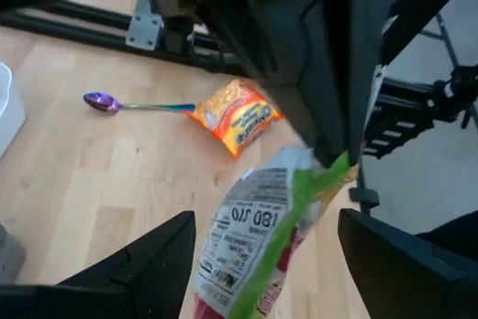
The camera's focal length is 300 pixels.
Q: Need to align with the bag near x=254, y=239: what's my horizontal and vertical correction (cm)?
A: 0.4 cm to the left and 0.8 cm down
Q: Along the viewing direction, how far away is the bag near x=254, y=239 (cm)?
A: ~11.0 cm
